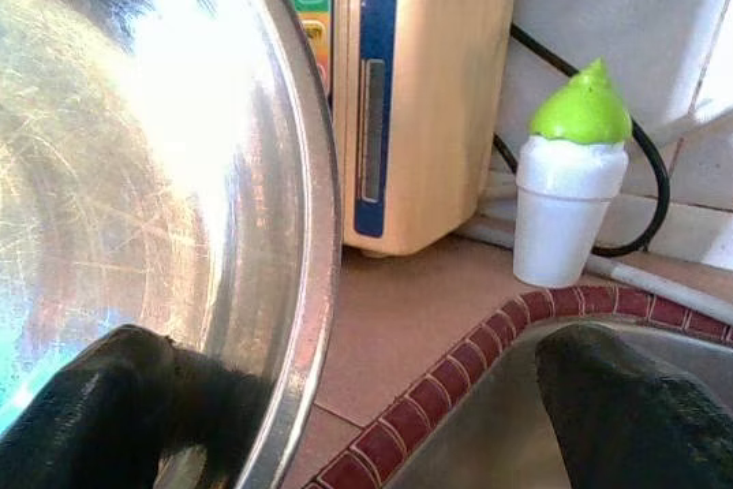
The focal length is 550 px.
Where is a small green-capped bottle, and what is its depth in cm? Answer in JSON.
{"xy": [575, 174], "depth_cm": 27.7}
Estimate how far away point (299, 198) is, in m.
0.090
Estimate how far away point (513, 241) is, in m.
0.354
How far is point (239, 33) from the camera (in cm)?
9.4
